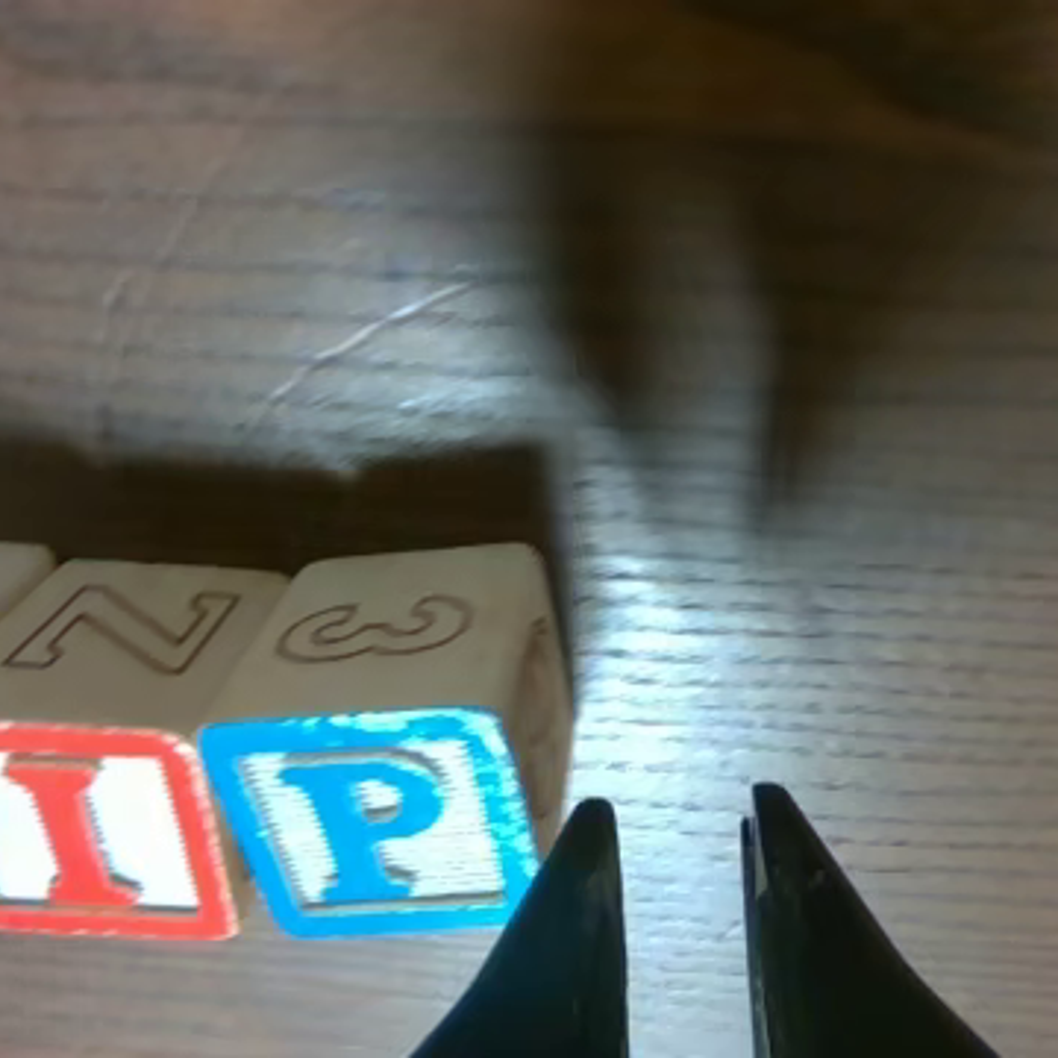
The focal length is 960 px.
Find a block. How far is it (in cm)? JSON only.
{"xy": [383, 745], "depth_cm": 9.0}
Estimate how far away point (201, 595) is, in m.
0.111
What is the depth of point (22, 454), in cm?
11.0
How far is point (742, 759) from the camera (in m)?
0.129
